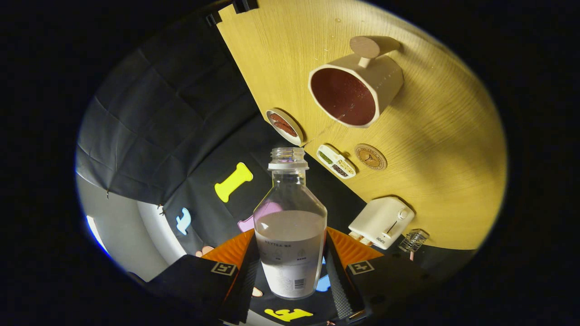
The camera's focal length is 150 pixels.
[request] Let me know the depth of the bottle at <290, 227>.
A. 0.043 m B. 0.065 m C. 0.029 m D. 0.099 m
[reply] D
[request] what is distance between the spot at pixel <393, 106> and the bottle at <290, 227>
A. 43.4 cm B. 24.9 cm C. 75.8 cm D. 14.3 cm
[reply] B
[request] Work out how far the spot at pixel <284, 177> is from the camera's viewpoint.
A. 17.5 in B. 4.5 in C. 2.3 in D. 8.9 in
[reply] B
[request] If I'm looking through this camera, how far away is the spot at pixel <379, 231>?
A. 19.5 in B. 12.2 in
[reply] B
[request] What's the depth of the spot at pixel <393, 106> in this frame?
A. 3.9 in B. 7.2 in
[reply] B
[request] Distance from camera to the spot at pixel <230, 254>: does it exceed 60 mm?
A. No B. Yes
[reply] B
